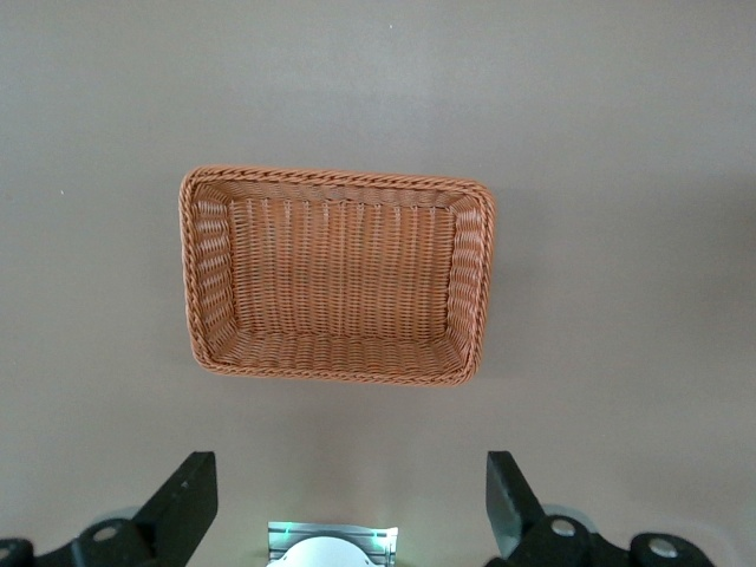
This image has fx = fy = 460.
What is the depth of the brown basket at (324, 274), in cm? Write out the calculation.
Physical size ≈ 33.5 cm
Opposite edges: (184, 267), (488, 284)
Size in pixels = √((488 - 184)² + (284 - 267)²) = 304 px
Depth = focal length · physical size / size in pixels = 460 · 33.5 / 304 = 50.7 cm
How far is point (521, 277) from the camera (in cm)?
56.5
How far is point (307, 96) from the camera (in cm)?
51.1
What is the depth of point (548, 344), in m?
0.589
